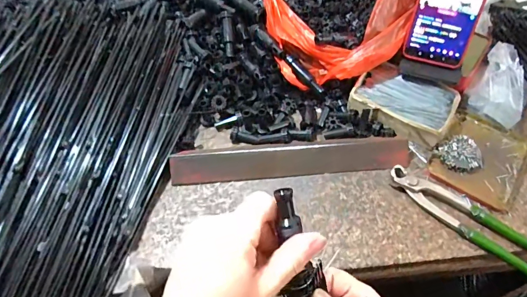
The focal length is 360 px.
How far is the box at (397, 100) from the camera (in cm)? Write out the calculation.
Opposite edges: (357, 80), (454, 121)
Real size ≈ 14.0 cm
Apparent size = sqrt((454 - 357)^2 + (121 - 80)^2) = 105 px
Distance from the camera = focal length * real size / apparent size = 360 * 14.0 / 105 = 48.0 cm
